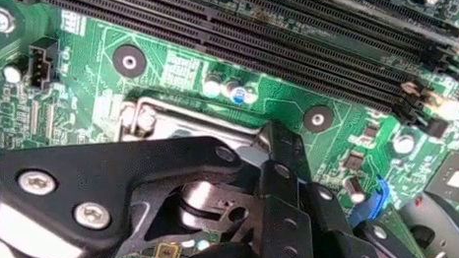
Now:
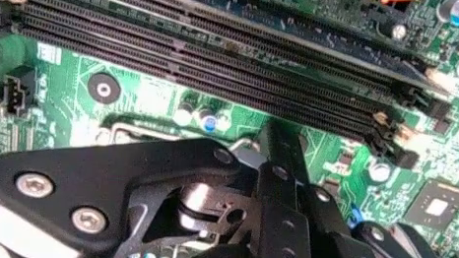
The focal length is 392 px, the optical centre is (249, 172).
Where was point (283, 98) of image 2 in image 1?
[311, 68]
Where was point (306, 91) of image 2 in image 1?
[336, 60]
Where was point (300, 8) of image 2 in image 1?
out of view
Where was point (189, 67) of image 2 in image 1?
[220, 36]
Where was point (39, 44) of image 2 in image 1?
[63, 15]
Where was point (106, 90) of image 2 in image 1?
[132, 62]
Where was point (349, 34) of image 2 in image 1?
[380, 1]
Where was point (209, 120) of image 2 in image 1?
[238, 91]
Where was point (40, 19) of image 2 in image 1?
out of view
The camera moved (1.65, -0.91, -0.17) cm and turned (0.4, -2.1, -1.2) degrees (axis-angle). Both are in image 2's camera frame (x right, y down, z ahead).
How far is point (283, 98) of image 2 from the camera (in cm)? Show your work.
In image 1: (311, 68)
Lens distortion: small
Corrected for the turn = (311, 68) rotated by (-0.4, 2.1, 1.2) degrees = (328, 72)
Shift in x = 328 − 283 = 45 px
Pixels from centre = 328 − 249 = 79 px
Depth = (focal length × move right − pixels from centre × move ahead) / shift = (392 × 1.65 − 79 × (-0.17)) / 45 = (646.8 − (-13.43)) / 45 = 660.23 / 45 = 14.7 cm
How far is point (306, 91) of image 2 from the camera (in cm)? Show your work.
In image 1: (336, 60)
Lens distortion: small
Corrected for the turn = (336, 60) rotated by (-0.4, 2.1, 1.2) degrees = (353, 64)
Shift in x = 353 − 306 = 47 px
Pixels from centre = 353 − 249 = 104 px
Depth = (focal length × move right − pixels from centre × move ahead) / shift = (392 × 1.65 − 104 × (-0.17)) / 47 = (646.8 − (-17.68)) / 47 = 664.48 / 47 = 14.1 cm
